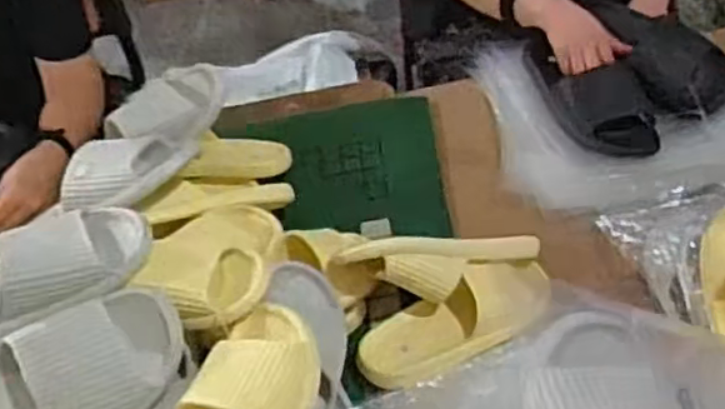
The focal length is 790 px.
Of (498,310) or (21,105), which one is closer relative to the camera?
(498,310)

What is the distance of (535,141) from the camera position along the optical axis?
1.021 meters

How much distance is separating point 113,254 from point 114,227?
0.098 feet

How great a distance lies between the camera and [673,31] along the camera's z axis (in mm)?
1033

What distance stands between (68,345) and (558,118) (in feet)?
2.152

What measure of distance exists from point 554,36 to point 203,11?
144.6 centimetres

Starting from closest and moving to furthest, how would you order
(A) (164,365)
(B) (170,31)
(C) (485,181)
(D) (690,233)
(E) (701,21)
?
(A) (164,365) < (D) (690,233) < (C) (485,181) < (E) (701,21) < (B) (170,31)

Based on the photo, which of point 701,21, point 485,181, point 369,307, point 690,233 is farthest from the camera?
point 701,21

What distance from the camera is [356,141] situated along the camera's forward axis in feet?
3.633

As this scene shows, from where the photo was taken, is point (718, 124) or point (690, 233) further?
point (718, 124)

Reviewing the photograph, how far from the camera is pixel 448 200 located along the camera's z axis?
3.351 feet

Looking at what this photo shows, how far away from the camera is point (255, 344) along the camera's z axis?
2.308 feet

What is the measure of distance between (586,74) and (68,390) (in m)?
0.738

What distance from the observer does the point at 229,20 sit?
7.567 ft

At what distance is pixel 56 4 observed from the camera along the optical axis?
120.8 centimetres

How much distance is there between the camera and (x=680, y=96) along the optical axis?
993 millimetres

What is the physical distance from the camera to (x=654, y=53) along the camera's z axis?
3.376ft

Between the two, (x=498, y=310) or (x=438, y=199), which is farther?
(x=438, y=199)

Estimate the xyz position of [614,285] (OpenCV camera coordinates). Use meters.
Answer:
(0.290, 0.093, 0.890)

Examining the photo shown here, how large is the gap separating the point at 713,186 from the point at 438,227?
1.110 ft

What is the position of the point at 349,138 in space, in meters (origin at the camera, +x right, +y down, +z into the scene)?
(-0.017, -0.092, 1.115)

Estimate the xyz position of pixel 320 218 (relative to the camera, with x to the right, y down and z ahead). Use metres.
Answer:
(-0.054, 0.018, 1.038)

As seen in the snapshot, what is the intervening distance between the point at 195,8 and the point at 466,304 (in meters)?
1.665
